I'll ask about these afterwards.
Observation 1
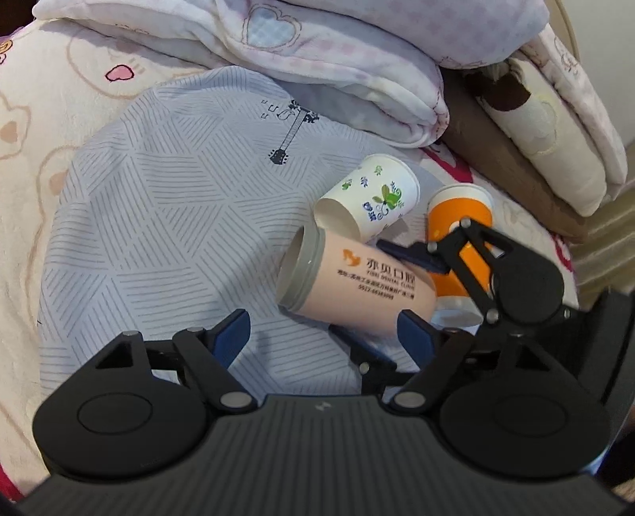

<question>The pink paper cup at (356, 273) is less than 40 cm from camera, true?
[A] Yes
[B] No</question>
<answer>A</answer>
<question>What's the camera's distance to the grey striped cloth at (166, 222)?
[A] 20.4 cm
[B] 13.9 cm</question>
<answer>A</answer>
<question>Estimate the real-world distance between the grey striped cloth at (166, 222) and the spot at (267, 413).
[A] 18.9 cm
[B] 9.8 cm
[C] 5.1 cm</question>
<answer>A</answer>
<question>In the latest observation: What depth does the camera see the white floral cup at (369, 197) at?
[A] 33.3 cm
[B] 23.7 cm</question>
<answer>B</answer>
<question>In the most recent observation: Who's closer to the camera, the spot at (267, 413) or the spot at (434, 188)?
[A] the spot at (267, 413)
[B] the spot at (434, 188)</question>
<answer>A</answer>
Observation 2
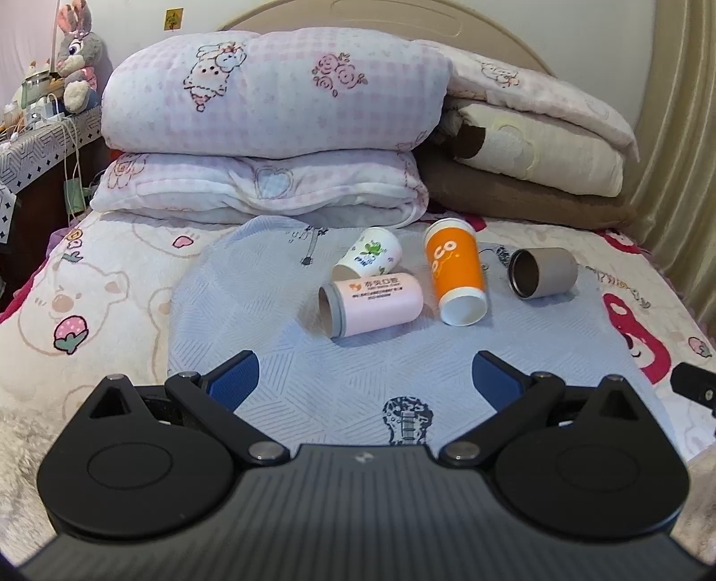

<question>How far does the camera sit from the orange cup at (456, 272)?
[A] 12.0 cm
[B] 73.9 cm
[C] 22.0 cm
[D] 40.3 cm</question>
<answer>D</answer>
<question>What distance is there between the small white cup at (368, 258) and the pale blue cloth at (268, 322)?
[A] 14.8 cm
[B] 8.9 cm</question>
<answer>A</answer>
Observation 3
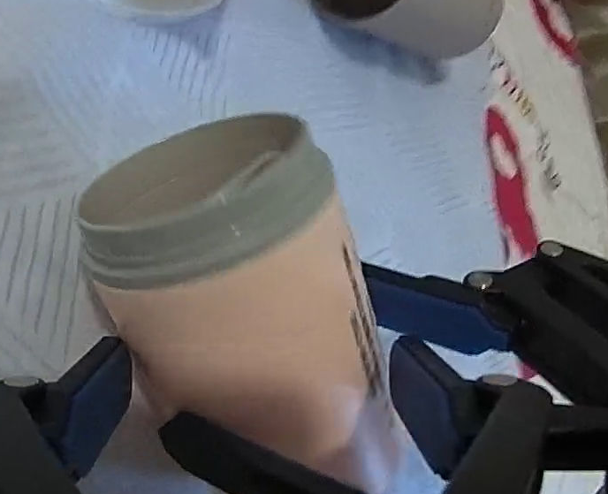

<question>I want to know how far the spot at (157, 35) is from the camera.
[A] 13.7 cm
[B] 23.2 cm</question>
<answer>B</answer>
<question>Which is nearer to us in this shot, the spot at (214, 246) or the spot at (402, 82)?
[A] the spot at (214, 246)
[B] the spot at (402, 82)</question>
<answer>A</answer>
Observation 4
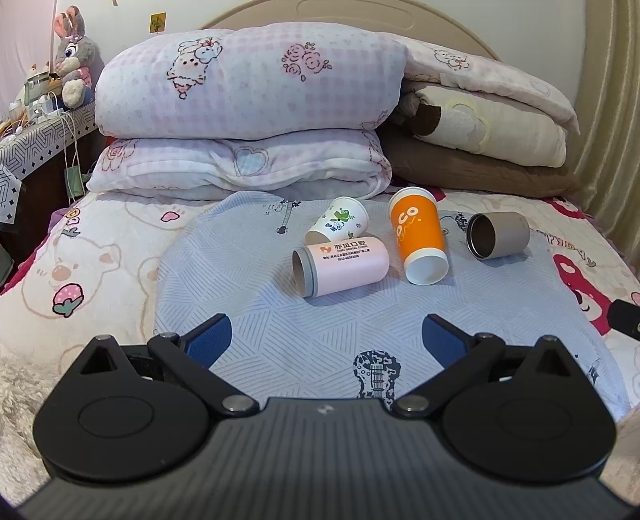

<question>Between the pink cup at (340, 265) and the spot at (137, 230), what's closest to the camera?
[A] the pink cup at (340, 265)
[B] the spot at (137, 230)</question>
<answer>A</answer>
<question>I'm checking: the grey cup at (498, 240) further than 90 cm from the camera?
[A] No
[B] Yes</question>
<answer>A</answer>
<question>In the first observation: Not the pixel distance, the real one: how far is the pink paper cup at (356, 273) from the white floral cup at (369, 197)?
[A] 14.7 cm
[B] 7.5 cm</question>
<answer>B</answer>
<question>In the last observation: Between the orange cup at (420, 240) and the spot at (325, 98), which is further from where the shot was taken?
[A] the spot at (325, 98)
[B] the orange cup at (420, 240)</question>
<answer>A</answer>
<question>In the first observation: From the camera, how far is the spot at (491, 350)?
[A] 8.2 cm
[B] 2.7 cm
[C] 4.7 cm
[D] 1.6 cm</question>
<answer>A</answer>
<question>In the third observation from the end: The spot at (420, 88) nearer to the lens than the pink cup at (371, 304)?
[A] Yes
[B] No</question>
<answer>B</answer>
